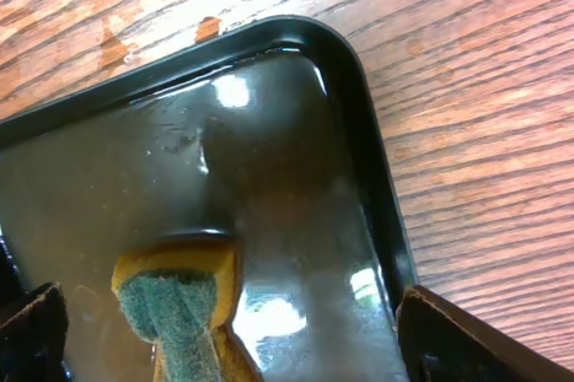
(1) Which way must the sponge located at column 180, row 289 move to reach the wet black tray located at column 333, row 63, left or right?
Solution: Right
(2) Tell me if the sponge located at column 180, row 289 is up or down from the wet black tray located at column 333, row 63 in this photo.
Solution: Down
